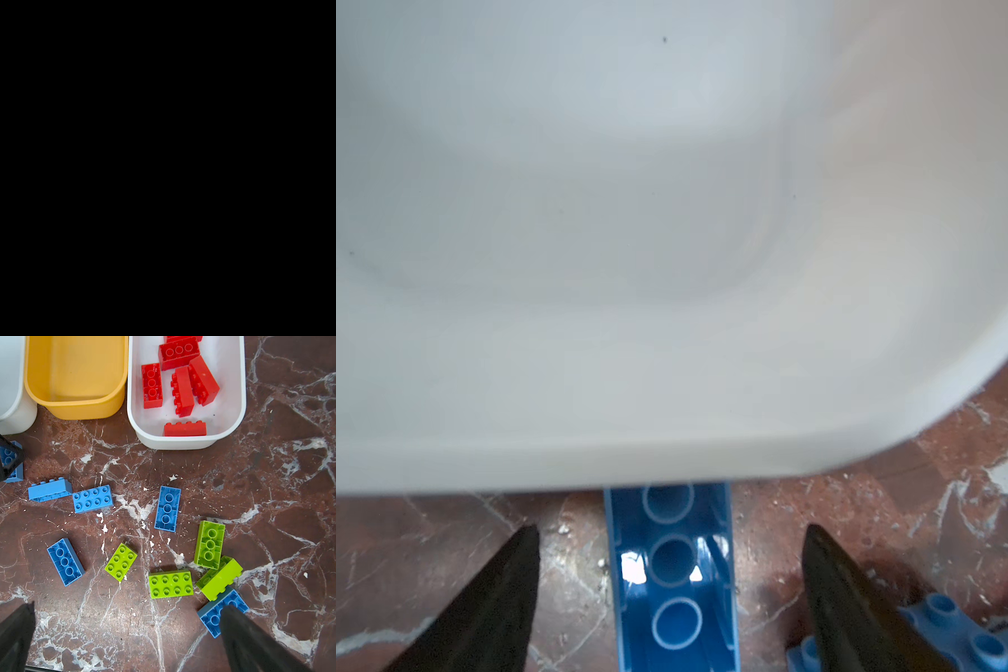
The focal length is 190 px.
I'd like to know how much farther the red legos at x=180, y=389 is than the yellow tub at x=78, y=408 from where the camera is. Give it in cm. 4.3 cm.
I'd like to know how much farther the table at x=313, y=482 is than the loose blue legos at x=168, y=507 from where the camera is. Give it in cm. 5.2 cm.
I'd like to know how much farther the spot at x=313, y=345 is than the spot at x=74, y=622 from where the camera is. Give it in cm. 10.9 cm.
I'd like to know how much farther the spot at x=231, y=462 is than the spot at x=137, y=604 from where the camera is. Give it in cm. 4.8 cm.
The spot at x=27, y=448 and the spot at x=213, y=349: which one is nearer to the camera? The spot at x=27, y=448.
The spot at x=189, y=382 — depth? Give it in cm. 32.7 cm.
